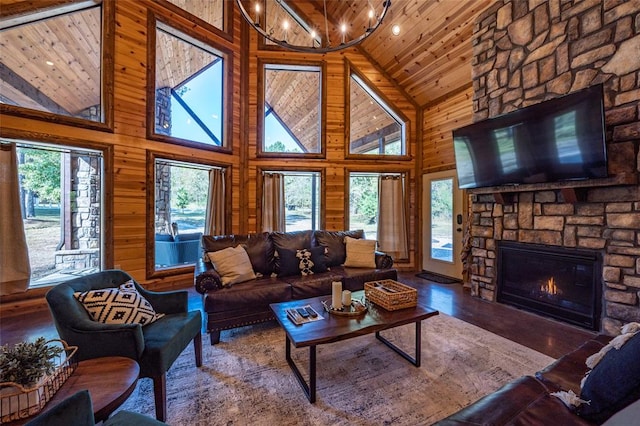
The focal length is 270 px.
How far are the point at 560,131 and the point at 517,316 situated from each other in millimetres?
2140

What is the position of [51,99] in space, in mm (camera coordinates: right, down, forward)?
(-3356, -1419, 3400)

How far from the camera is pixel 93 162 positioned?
3799 mm

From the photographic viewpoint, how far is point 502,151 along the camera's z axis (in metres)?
3.34

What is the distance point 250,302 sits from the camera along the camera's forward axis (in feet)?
9.08

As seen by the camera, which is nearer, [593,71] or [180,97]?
[593,71]

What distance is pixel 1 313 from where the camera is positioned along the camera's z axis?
3178mm

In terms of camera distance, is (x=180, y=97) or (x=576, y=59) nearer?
(x=576, y=59)

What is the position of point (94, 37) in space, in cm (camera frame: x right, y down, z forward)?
(-308, -240, 372)

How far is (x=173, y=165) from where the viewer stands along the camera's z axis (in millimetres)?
4461

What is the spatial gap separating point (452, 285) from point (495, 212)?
4.91 feet

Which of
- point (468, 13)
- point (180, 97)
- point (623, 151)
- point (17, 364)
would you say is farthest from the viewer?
point (180, 97)

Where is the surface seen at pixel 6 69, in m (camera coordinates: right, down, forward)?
(-3.66, -1.68, 3.18)

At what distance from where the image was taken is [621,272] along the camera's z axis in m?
2.63

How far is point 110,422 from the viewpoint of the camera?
105 centimetres

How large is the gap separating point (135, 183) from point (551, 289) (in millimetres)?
5620

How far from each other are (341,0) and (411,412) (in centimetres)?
598

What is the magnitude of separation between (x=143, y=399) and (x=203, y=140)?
3.91 m

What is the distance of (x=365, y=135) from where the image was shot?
18.4 ft

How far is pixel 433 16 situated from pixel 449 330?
4.44 metres

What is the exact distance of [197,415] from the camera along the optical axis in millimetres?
1722

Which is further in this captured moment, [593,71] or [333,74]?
[333,74]

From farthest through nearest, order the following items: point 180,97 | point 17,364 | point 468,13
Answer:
point 180,97 > point 468,13 > point 17,364
